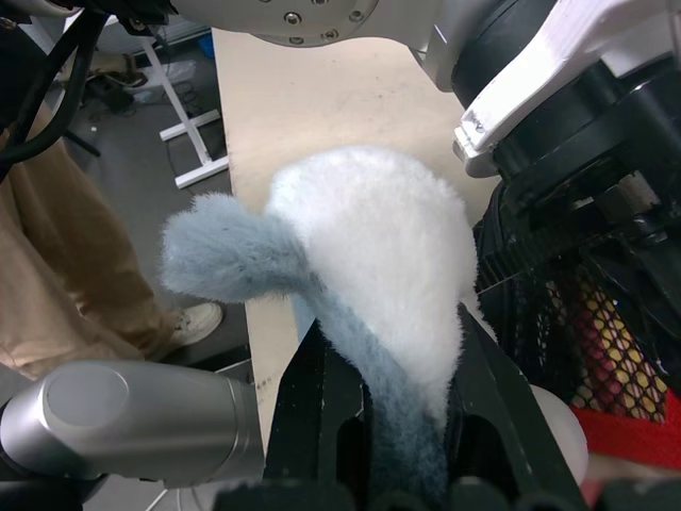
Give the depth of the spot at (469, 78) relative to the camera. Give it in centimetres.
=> 11.9 centimetres
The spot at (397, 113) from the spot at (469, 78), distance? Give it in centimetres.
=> 16.7 centimetres
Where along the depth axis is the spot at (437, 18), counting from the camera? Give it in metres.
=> 0.120 metres
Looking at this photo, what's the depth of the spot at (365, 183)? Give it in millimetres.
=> 73 millimetres
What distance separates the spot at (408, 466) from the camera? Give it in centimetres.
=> 6.1 centimetres
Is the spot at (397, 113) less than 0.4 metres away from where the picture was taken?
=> yes
